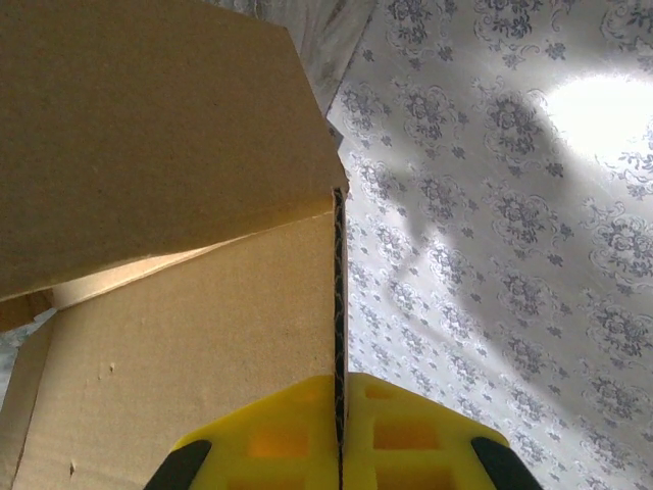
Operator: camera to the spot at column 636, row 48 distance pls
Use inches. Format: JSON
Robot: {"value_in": 9.4}
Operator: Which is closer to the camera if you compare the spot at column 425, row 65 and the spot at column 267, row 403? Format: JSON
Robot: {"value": "spot at column 267, row 403"}
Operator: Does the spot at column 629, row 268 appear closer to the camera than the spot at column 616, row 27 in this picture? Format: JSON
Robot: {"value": false}
